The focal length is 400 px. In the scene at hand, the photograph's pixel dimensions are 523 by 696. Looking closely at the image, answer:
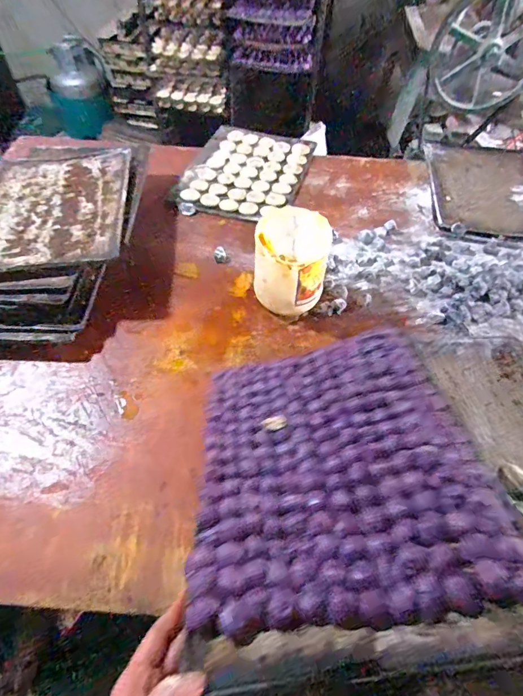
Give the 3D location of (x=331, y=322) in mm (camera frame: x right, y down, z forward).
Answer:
(150, -55, 854)

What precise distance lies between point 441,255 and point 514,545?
2.473 feet

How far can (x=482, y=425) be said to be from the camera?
2.254 ft

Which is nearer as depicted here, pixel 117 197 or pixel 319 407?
pixel 319 407

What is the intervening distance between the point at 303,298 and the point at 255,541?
48.5cm

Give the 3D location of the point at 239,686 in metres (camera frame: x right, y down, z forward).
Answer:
(-0.018, 0.272, 0.319)

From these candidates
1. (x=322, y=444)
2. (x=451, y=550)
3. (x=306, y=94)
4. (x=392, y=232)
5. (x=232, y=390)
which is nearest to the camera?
(x=451, y=550)

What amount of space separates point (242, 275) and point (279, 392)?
1.398 feet

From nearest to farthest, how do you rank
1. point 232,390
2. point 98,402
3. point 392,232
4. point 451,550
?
point 451,550, point 232,390, point 98,402, point 392,232

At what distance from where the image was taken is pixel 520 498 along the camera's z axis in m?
0.596

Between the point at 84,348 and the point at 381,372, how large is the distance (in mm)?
563

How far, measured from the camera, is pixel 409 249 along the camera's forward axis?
3.222 ft

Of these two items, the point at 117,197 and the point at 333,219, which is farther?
the point at 333,219

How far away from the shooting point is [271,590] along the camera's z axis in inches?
14.73

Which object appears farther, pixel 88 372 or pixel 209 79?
pixel 209 79

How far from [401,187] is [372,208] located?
0.442 ft

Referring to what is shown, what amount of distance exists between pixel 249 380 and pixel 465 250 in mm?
672

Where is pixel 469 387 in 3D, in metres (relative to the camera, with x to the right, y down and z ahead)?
(0.379, 0.072, 0.727)

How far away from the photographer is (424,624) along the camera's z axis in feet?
1.124

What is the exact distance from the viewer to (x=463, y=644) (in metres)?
0.327

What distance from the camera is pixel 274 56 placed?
168.2 centimetres

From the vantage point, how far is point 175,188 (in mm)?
1089

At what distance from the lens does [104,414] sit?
0.704 meters
